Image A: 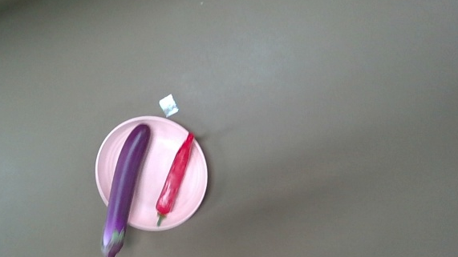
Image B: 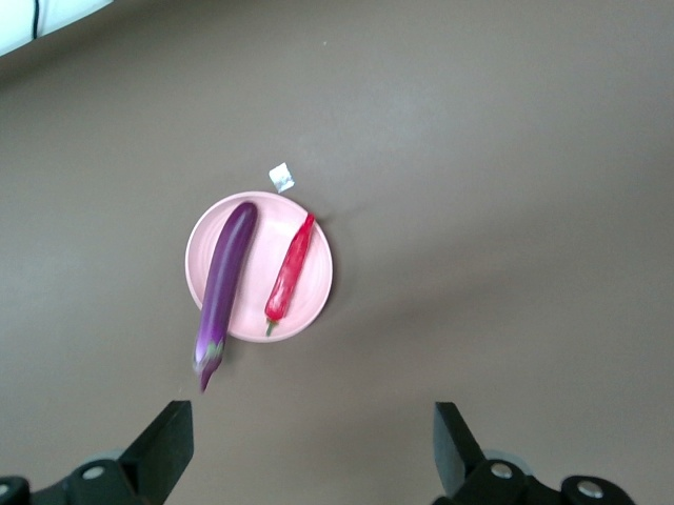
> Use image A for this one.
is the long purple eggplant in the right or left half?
left
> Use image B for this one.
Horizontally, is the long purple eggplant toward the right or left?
left
